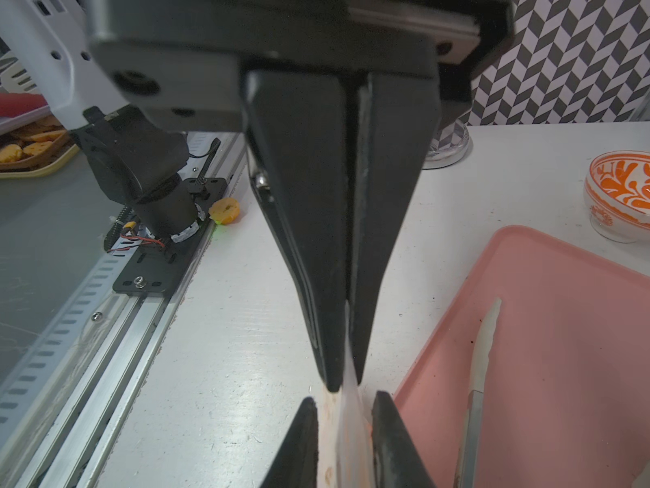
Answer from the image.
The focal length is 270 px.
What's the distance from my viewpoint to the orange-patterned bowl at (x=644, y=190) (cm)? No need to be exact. Roughly 33 centimetres from the viewpoint.
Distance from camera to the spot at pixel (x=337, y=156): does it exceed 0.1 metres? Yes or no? no
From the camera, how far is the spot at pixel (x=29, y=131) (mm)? It's about 522 millimetres away.
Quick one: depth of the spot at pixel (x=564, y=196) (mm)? Somewhere near 374 millimetres.
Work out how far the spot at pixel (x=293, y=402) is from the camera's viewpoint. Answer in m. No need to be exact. 0.23 metres from the camera.
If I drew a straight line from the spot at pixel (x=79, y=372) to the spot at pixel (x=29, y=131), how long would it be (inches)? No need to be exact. Approximately 20 inches.
